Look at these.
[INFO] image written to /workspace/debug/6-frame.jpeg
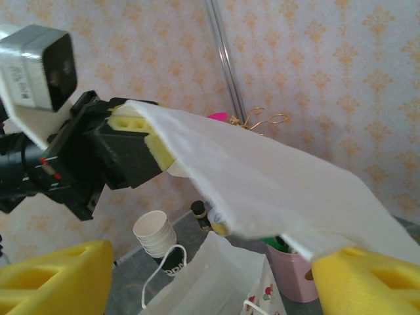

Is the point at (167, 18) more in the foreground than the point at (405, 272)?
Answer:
no
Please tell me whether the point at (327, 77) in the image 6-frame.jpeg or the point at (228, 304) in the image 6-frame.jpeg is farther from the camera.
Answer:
the point at (327, 77) in the image 6-frame.jpeg
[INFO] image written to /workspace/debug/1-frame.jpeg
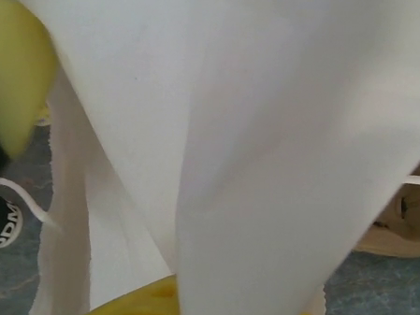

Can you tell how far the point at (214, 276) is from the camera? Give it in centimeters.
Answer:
6.4 cm
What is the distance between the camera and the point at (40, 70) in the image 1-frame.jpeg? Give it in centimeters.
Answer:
8.6 cm
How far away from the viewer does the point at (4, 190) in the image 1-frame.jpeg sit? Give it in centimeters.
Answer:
50.3 cm
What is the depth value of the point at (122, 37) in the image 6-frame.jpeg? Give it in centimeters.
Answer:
72.7 cm
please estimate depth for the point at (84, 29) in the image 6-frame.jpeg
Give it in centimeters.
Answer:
67.1 cm
